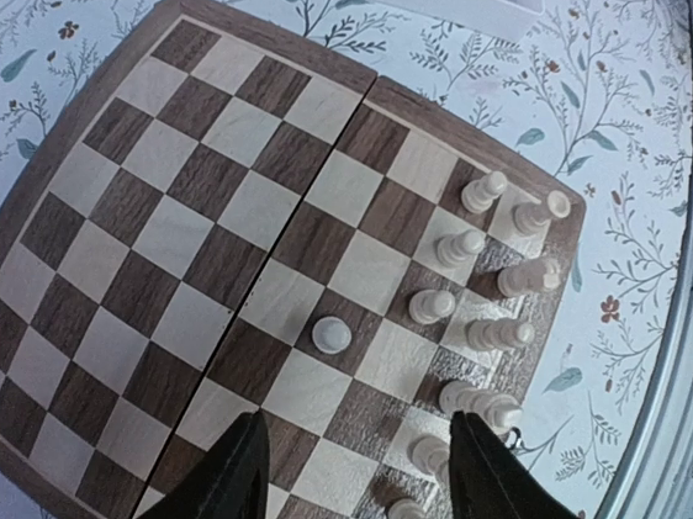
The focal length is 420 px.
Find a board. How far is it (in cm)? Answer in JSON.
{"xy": [190, 215], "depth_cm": 18.4}
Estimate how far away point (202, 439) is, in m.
0.158
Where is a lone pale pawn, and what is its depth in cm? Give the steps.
Pixel: (331, 334)
Opposite edges: (310, 335), (352, 335)
Size in the image = 352 - 310 = 42 px
True size ≈ 1.8 cm
Depth = focal length × true size / size in the image = 420 × 1.8 / 42 = 18.0 cm
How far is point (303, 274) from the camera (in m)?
0.185
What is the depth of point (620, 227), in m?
0.252
